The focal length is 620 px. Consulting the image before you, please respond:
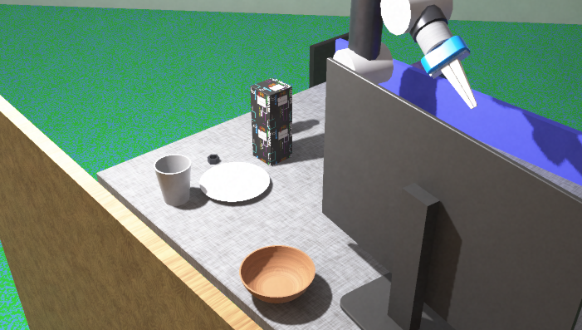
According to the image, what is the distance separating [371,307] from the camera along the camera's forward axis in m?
1.093

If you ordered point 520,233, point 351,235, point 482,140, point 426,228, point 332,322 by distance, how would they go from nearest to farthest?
point 520,233
point 426,228
point 332,322
point 351,235
point 482,140

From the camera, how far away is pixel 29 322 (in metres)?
1.505

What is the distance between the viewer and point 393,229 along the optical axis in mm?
1032

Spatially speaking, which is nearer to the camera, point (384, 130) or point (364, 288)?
point (384, 130)

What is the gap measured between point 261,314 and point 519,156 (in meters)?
0.809

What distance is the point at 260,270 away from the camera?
3.832 feet

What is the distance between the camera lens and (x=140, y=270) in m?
0.732

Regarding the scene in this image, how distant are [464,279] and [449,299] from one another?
0.061 metres

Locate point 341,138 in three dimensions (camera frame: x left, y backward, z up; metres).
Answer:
(-0.089, -1.083, 0.047)

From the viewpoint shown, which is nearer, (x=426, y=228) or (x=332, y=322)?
(x=426, y=228)

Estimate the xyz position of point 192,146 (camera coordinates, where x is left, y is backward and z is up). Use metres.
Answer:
(0.252, -1.577, 0.047)

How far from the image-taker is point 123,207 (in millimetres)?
750

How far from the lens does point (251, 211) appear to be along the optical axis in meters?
1.347

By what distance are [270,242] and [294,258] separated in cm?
10.1

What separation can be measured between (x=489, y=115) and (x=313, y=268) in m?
0.700

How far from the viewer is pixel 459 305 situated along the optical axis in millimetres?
941
